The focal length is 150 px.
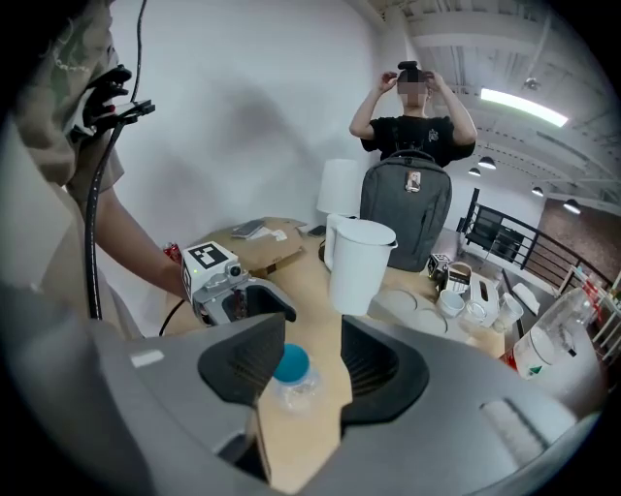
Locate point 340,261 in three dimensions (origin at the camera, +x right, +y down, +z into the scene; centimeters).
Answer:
(5.9, 3.9, 32.8)

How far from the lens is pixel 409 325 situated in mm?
260

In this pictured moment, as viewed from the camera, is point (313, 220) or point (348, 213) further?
point (313, 220)

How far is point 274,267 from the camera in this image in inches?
20.75

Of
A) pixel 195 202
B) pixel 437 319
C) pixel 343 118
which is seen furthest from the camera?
pixel 343 118

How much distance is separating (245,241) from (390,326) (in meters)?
0.456

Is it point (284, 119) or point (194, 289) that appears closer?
point (194, 289)

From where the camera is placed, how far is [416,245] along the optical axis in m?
0.451

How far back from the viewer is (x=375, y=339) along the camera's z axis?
0.225ft

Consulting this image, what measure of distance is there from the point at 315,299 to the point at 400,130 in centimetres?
82.9

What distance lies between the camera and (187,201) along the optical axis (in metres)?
0.417

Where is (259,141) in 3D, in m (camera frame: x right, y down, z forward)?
(-0.224, -0.421, 0.506)

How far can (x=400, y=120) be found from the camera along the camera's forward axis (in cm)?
52.3

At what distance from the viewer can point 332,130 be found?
0.714 m

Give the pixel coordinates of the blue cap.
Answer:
(290, 362)

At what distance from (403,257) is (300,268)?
1.284 feet

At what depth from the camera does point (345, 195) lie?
456mm

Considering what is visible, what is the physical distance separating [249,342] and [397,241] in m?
0.528
